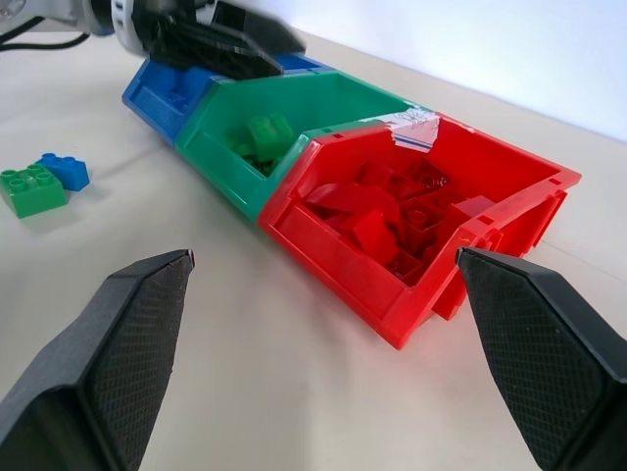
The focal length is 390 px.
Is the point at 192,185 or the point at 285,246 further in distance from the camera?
the point at 192,185

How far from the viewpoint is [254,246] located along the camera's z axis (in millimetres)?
267

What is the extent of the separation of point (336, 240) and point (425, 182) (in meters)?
0.125

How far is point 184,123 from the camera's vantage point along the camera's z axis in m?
0.312

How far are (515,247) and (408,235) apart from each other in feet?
0.255

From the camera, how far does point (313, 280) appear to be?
24.9 cm

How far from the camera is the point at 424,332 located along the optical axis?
0.225 metres

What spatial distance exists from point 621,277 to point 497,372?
28.1 cm

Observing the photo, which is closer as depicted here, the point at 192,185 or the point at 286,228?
the point at 286,228

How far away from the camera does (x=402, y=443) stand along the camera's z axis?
17.0 cm

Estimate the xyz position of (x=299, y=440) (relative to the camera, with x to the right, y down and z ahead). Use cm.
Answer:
(-0.4, 9.0, 16.6)

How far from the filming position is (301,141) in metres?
0.248

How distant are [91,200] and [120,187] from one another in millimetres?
25

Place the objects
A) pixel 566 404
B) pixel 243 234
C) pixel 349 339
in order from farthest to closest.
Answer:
1. pixel 243 234
2. pixel 349 339
3. pixel 566 404

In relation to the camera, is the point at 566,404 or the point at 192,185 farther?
the point at 192,185

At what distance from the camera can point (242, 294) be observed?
0.755 ft

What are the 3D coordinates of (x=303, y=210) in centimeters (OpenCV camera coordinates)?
(-0.3, -1.4, 23.7)

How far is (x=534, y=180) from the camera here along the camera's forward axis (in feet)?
0.876

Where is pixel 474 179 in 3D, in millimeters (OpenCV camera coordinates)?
(128, -41, 296)

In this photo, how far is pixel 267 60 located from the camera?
25.1 cm

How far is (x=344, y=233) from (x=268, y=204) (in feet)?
0.181

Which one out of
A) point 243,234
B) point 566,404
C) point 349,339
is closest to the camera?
point 566,404

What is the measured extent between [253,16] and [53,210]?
20.5cm
